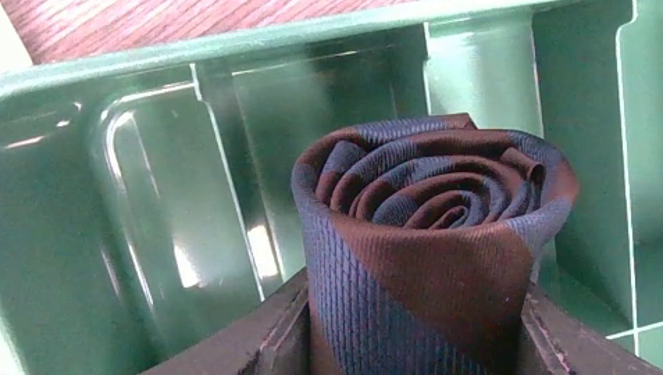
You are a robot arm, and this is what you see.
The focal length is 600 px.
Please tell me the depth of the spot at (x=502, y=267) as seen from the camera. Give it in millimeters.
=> Its depth is about 99 millimeters.
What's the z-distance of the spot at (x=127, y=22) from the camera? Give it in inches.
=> Somewhere near 8.9 inches.
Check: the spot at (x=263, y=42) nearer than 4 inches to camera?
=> No.
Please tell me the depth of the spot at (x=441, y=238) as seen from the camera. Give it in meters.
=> 0.095 meters.
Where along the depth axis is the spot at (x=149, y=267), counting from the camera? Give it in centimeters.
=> 24.7 centimeters or so.
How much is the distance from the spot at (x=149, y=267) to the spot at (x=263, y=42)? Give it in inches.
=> It's about 5.2 inches.
